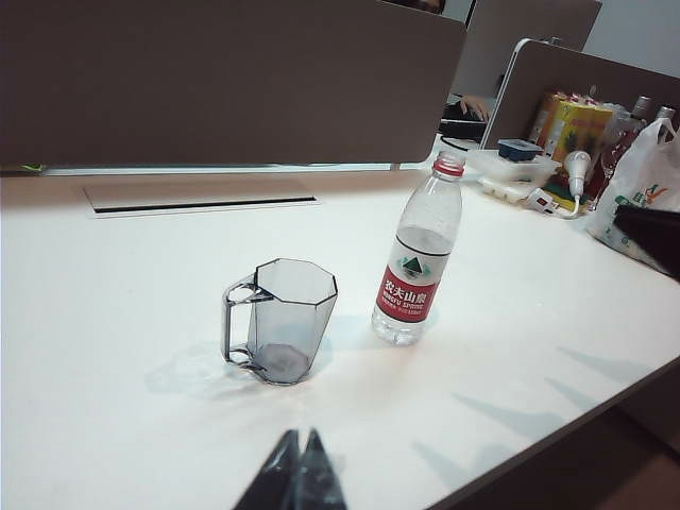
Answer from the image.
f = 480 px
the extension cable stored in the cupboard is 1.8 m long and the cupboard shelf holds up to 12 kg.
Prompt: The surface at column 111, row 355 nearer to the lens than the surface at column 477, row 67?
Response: yes

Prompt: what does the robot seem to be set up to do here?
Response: it looks set up to pick up or move something on the white table, though it hasn't grabbed anything yet.

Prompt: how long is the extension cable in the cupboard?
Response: the extension cable is 1.8 m long.

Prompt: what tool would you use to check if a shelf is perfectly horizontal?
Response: a spirit level

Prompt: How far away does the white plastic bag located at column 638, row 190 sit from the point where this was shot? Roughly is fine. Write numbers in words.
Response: nine hundred fifty-six millimetres

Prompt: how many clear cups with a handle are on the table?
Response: there's one clear cup with a handle.

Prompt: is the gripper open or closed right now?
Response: the gripper looks closed or almost closed, with its two dark tips right next to each other.

